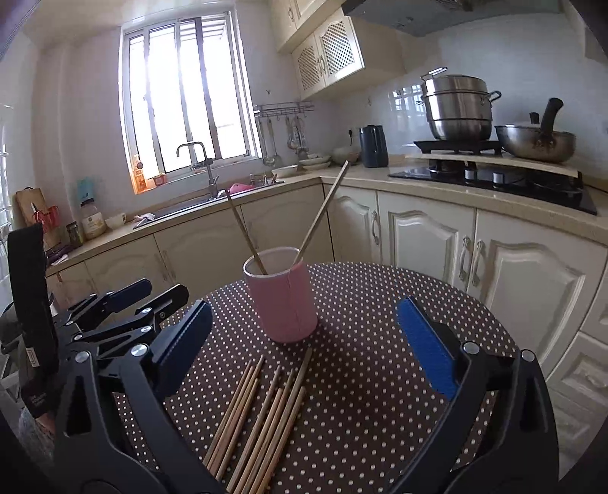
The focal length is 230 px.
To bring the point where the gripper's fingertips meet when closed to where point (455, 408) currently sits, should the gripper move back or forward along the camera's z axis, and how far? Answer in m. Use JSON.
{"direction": "back", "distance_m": 0.091}

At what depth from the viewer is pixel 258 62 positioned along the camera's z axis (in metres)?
1.41

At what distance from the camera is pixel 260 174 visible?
1.56 meters

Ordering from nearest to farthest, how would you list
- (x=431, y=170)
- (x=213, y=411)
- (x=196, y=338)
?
(x=196, y=338)
(x=213, y=411)
(x=431, y=170)

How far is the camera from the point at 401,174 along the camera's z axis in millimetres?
837

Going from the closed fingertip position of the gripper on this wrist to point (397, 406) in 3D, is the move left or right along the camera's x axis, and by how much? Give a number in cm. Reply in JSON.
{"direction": "right", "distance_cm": 9.4}

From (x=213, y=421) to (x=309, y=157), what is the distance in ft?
5.28

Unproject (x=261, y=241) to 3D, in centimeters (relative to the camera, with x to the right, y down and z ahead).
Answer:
(-21.8, 3.7, 114.3)

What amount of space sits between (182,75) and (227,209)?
4.062 ft

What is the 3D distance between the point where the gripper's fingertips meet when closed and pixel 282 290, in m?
0.15

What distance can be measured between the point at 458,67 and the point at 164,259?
1.72 m

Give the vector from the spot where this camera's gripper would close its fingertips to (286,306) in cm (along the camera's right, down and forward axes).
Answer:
(-2.6, 5.4, 15.5)

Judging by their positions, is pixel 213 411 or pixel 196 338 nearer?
pixel 196 338

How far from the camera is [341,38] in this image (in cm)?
97.5

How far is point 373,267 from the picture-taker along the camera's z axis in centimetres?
45.0

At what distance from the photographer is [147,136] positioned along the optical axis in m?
1.30

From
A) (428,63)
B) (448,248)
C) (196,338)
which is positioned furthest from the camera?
(428,63)

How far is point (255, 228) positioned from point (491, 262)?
983 mm

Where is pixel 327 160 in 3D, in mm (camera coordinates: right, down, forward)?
(156, -523, 1613)

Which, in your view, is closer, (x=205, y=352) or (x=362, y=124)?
(x=205, y=352)

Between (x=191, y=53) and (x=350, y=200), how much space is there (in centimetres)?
166.1

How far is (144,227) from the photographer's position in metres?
0.88

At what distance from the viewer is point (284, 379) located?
245mm

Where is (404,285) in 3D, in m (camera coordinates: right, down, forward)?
(0.170, 0.090, 0.374)

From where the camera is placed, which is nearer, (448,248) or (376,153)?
(448,248)

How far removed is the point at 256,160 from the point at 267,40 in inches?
40.54

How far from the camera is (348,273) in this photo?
0.46m
